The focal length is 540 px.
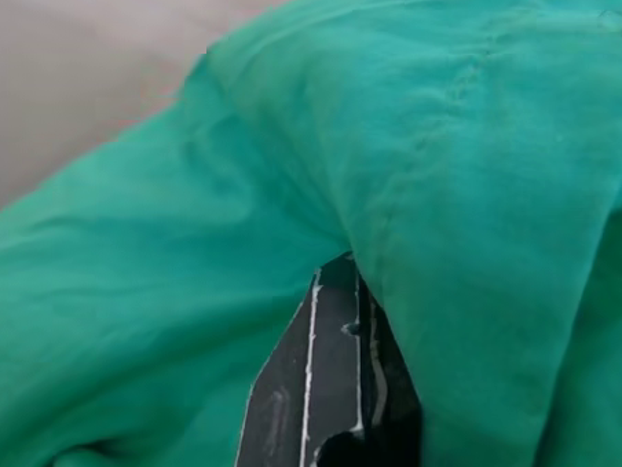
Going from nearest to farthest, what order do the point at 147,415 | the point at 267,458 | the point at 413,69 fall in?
the point at 267,458
the point at 413,69
the point at 147,415

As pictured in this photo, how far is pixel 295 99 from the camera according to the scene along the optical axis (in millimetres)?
99

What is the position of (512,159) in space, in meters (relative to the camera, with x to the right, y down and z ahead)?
(0.025, -0.009, 0.065)

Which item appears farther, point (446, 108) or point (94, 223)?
point (94, 223)

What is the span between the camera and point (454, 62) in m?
0.08

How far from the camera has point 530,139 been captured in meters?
0.07

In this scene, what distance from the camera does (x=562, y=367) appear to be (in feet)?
0.20

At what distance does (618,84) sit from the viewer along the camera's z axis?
0.07 meters

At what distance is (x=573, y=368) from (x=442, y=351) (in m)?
0.01

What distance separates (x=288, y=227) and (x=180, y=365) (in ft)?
0.11

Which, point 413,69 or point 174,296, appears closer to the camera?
point 413,69

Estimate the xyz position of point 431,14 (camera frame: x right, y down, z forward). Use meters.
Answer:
(0.024, -0.043, 0.102)

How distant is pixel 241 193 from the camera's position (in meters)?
0.12

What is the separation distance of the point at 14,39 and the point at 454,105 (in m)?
0.24

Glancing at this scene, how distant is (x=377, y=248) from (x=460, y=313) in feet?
0.04

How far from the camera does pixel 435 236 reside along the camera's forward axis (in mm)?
64

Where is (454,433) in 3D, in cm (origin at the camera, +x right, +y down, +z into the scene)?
(1.6, 2.2, 5.9)

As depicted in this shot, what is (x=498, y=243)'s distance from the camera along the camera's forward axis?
6.1cm

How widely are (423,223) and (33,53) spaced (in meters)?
0.24

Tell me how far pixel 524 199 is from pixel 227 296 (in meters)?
0.07

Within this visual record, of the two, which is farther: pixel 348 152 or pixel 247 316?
pixel 247 316

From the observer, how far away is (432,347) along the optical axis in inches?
2.42

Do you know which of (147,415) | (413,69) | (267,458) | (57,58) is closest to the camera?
(267,458)
